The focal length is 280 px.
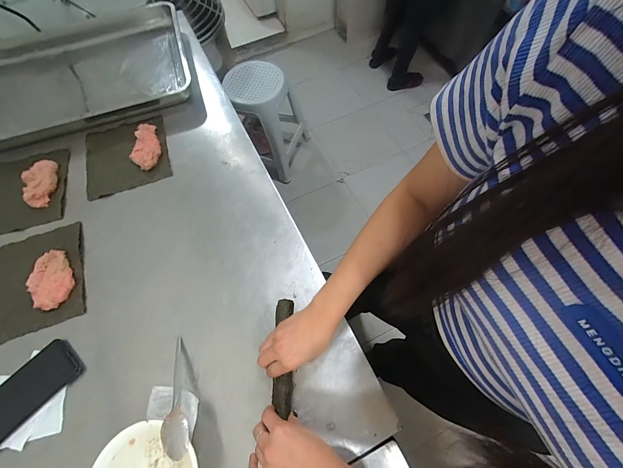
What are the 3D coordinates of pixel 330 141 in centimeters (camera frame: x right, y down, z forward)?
(11.1, -52.8, 160.5)

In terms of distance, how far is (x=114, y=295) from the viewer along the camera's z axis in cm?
49.9

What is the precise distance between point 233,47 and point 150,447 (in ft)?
6.783

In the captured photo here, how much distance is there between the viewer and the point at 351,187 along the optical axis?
59.37 inches

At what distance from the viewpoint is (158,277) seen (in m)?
0.513

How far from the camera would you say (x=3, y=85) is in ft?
2.758

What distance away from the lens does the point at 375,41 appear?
2095mm

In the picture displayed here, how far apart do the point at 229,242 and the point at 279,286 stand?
0.449 ft

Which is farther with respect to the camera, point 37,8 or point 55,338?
point 37,8

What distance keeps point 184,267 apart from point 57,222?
0.981 feet

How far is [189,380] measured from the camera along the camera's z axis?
0.448 meters

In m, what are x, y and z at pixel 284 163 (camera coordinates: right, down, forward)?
(-0.144, -0.379, 1.500)

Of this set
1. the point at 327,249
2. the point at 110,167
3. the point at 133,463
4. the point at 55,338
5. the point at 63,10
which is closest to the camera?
the point at 133,463

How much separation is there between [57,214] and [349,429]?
0.685 meters

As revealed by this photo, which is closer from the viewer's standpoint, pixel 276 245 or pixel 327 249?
pixel 276 245

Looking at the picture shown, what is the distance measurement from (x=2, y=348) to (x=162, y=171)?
405mm

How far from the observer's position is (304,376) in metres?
0.446

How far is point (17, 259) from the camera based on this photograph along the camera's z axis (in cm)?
53.9

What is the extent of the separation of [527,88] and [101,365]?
2.067ft

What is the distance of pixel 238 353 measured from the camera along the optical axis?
0.466m

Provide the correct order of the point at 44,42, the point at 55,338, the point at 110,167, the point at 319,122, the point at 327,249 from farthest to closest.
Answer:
the point at 319,122, the point at 327,249, the point at 44,42, the point at 110,167, the point at 55,338

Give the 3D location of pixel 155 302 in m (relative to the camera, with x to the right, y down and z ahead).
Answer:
(-0.277, 0.122, 0.499)

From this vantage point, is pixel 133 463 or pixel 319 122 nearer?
pixel 133 463
